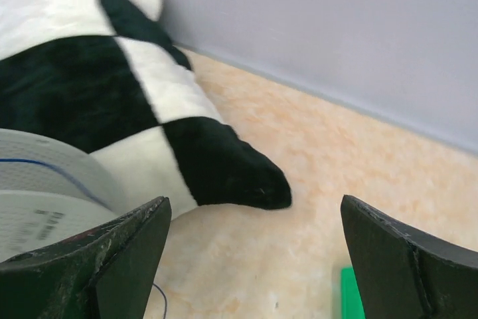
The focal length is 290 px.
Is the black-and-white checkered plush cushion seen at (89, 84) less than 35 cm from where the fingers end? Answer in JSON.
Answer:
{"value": true}
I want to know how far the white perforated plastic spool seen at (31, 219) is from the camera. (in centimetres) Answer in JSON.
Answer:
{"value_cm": 17.3}
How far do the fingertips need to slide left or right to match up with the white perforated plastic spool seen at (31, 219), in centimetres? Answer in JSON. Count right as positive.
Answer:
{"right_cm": -13.7}
